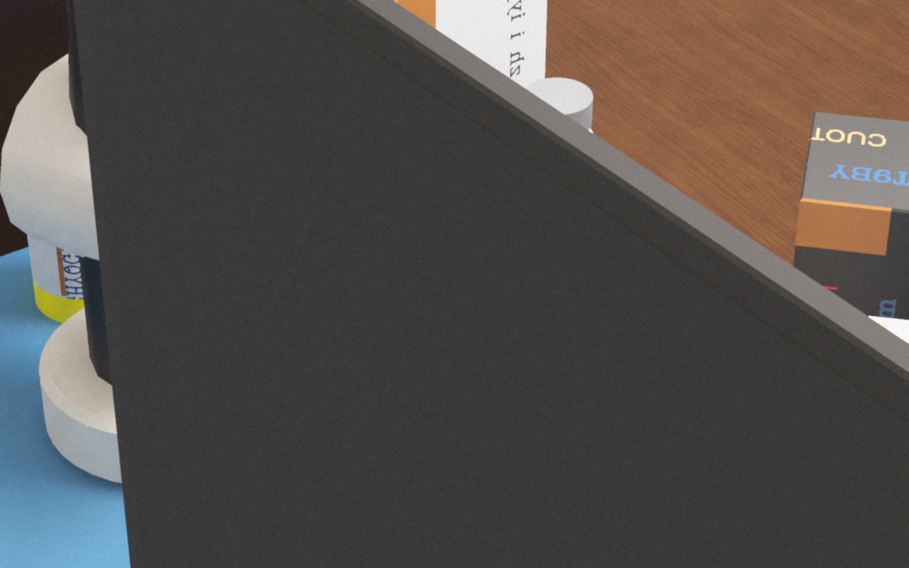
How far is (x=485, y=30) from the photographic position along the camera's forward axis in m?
1.11

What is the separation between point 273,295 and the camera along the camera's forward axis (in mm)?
610

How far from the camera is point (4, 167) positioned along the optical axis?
1.00 m

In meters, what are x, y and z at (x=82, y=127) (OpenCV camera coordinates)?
(-0.149, -0.063, 0.982)

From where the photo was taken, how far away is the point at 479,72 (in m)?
0.50

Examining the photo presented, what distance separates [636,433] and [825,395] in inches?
2.52

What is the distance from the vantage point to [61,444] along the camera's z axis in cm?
105.6

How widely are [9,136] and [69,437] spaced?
13.6cm

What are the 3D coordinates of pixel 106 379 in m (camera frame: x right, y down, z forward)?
(-0.149, 0.041, 1.051)

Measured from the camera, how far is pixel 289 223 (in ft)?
1.93

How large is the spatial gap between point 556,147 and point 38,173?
541mm

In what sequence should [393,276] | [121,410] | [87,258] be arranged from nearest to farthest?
[393,276] → [121,410] → [87,258]

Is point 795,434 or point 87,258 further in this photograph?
point 87,258

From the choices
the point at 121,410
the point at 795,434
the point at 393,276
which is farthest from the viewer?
the point at 121,410

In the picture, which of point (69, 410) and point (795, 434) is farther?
point (69, 410)

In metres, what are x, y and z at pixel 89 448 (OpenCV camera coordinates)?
(-0.155, 0.070, 1.041)

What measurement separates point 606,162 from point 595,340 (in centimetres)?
4.1

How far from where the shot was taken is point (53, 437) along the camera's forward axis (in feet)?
3.49

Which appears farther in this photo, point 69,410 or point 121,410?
point 69,410

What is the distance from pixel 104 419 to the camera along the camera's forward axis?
3.386ft

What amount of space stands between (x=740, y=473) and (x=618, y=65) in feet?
8.33

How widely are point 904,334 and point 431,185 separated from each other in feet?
1.10

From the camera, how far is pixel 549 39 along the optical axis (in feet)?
9.97
